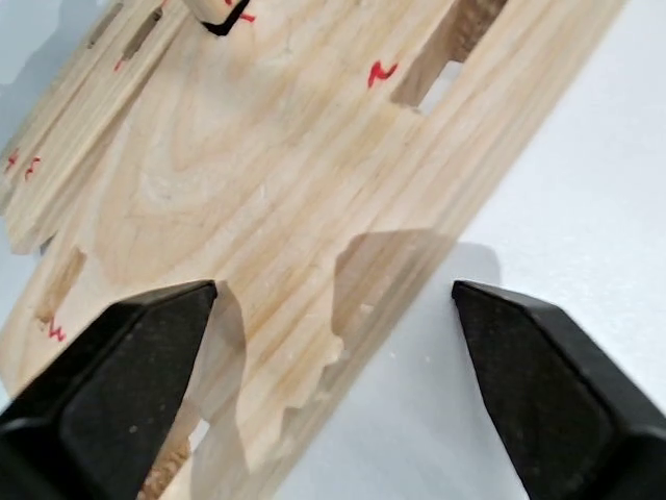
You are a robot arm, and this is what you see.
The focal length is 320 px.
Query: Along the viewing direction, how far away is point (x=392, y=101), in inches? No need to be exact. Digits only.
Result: 4
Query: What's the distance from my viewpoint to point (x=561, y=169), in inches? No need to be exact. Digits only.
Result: 4
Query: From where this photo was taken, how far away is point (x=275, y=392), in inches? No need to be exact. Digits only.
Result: 4
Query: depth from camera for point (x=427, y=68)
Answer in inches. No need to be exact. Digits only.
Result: 4
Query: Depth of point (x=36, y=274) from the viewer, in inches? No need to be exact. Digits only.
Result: 6
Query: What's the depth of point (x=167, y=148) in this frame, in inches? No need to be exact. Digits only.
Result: 6
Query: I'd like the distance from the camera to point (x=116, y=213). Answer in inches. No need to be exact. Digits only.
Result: 6
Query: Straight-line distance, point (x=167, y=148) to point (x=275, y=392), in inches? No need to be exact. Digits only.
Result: 5
